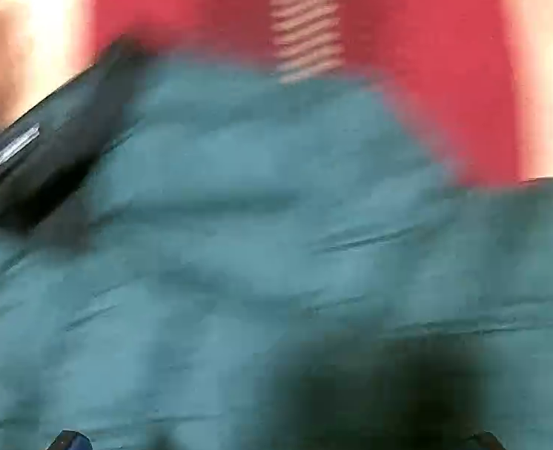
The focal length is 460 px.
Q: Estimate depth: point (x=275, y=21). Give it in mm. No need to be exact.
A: roughly 196 millimeters
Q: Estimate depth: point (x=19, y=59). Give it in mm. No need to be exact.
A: roughly 201 millimeters
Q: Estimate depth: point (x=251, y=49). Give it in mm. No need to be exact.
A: roughly 197 millimeters
